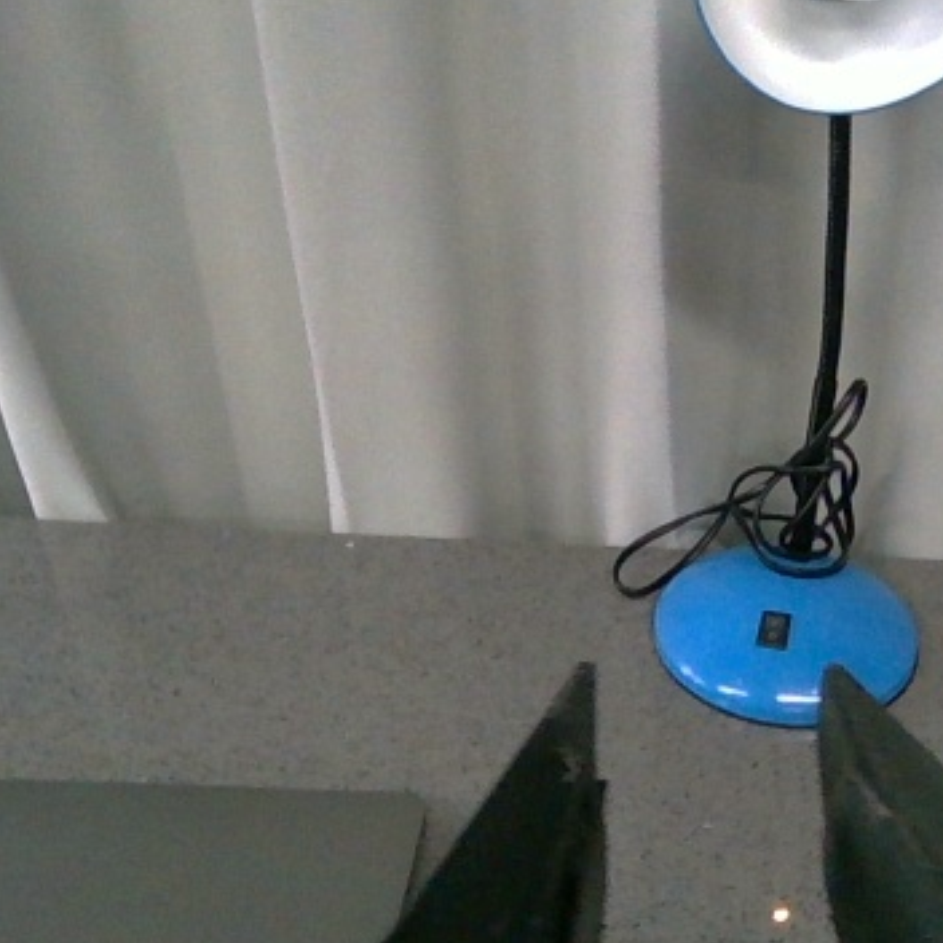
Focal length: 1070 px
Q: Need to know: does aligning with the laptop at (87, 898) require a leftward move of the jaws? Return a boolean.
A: True
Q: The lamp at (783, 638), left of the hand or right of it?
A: right
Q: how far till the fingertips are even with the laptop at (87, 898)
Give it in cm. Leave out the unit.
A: 19
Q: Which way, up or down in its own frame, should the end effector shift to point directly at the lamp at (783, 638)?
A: down
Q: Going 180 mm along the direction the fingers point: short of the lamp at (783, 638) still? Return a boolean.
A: True
